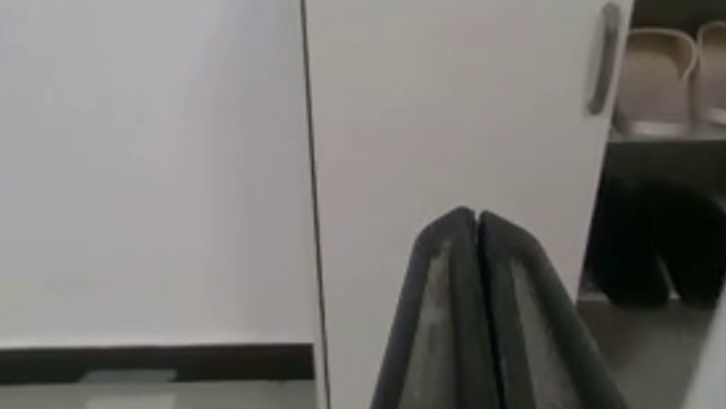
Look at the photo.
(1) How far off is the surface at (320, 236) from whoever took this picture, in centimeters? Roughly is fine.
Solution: 71 centimeters
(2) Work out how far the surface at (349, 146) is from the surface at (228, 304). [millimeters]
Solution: 487 millimeters
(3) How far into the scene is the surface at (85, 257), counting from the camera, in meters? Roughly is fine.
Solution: 1.04 meters
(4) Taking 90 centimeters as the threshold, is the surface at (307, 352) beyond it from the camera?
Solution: yes
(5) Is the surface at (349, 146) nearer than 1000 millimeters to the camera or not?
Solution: yes
